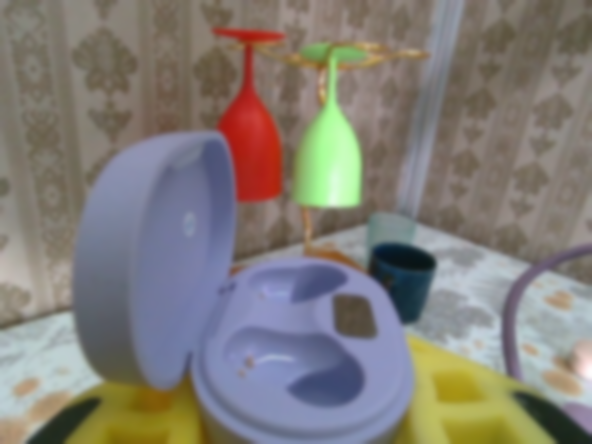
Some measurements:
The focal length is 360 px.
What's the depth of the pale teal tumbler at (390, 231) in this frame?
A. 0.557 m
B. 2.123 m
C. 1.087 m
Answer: A.
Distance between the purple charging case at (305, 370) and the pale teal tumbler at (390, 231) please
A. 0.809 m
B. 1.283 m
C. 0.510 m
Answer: C.
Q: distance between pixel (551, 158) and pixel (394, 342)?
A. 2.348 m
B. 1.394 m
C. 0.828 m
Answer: C.
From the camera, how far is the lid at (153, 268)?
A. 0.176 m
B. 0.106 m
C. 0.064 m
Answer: C.
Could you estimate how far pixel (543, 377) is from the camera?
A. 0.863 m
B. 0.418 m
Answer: B.
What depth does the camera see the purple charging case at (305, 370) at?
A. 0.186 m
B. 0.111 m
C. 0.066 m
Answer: C.
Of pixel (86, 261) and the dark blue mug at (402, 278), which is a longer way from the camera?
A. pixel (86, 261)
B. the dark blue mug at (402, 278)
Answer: B.
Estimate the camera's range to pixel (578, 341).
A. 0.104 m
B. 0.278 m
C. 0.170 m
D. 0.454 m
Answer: D.
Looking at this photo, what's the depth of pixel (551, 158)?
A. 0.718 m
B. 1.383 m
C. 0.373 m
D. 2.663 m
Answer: A.
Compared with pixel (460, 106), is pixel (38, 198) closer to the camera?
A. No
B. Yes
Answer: B.
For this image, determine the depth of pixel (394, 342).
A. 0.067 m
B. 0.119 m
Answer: A.
